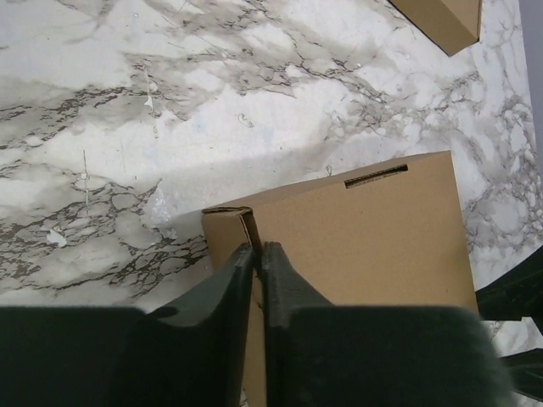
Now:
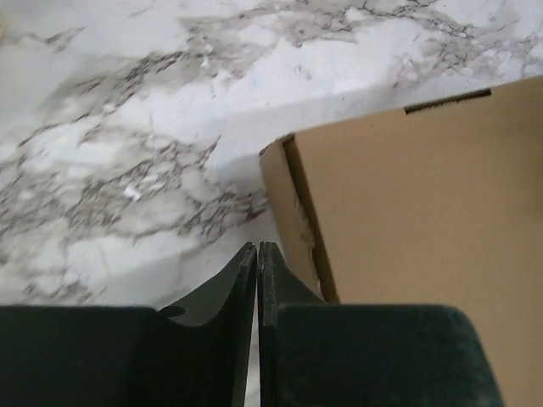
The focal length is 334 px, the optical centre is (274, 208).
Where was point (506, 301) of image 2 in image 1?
hidden
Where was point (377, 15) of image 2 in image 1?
[312, 74]
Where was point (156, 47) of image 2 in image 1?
[95, 79]
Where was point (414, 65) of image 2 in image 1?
[341, 122]
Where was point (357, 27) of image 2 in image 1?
[295, 83]
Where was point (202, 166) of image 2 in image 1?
[140, 210]
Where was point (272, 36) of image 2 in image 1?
[218, 82]
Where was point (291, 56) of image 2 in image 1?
[235, 103]
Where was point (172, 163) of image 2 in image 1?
[107, 206]
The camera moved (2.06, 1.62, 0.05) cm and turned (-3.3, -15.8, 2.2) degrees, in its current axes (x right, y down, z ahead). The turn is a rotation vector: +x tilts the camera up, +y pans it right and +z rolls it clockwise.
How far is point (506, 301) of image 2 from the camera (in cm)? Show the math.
Match in image 1: hidden, so can't triangulate
Depth by eye ~ 17.8 cm
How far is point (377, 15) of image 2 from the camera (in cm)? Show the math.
Match in image 1: (312, 74)
Lens distortion: small
Without the rotation = (312, 74) rotated by (3.3, 15.8, -2.2) degrees = (407, 37)
Parallax in x = 407 - 377 = 30 px
Pixels from centre = 407 - 274 = 133 px
Depth = (focal length * move right - pixels from centre * move ahead) / parallax = (334 * 2.06 - 133 * 0.05) / 30 = (688.04 - 6.65) / 30 = 681.39 / 30 = 22.7 cm
